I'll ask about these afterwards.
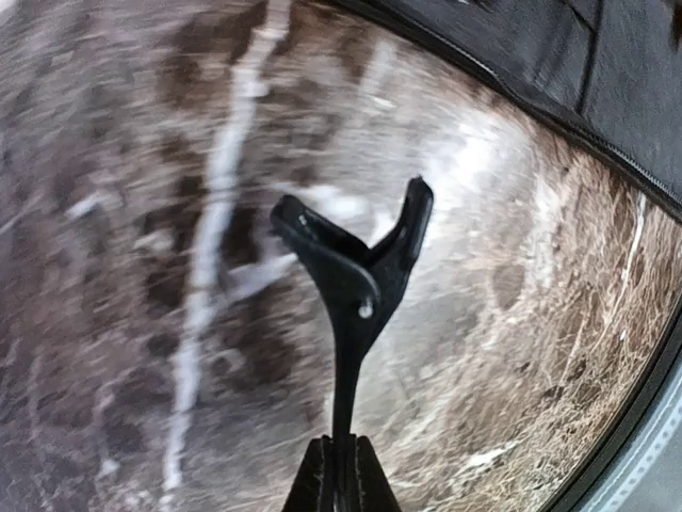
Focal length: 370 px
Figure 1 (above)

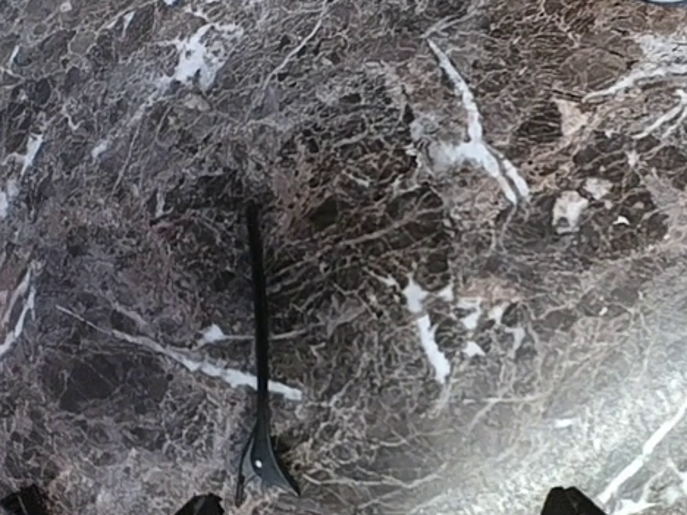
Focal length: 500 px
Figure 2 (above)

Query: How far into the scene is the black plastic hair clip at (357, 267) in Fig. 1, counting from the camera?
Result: The camera sees the black plastic hair clip at (357, 267) in Fig. 1 at a depth of 6.7 centimeters.
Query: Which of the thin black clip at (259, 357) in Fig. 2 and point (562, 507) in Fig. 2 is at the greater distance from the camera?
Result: Comparing point (562, 507) in Fig. 2 and the thin black clip at (259, 357) in Fig. 2, the more distant object is the thin black clip at (259, 357) in Fig. 2.
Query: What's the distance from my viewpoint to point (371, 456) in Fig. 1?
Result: The range from the camera to point (371, 456) in Fig. 1 is 7.7 centimeters.
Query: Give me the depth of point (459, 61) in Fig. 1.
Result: The range from the camera to point (459, 61) in Fig. 1 is 9.3 centimeters.
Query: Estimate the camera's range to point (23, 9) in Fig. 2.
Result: The z-distance from the camera to point (23, 9) in Fig. 2 is 20.4 centimeters.
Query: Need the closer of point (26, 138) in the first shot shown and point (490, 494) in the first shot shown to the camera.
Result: When point (26, 138) in the first shot shown and point (490, 494) in the first shot shown are compared by distance to the camera, the closer is point (26, 138) in the first shot shown.
